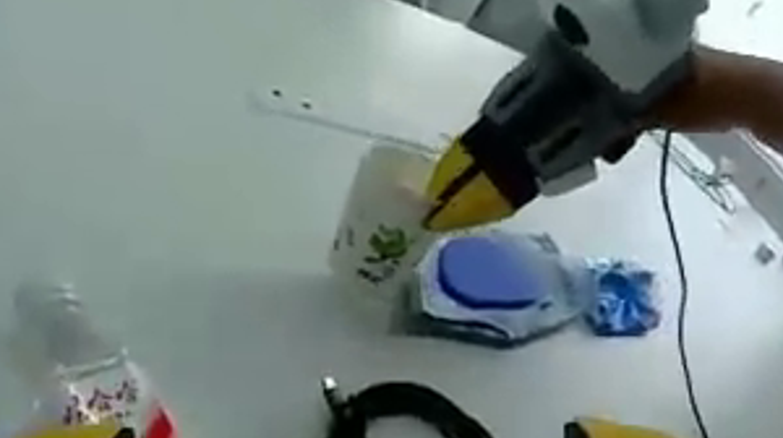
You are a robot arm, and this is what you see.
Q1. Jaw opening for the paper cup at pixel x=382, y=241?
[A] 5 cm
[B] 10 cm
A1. [A] 5 cm

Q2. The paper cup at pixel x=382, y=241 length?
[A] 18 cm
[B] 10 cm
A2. [B] 10 cm

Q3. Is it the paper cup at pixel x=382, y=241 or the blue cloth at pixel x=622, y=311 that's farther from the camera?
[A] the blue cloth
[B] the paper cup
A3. [A] the blue cloth

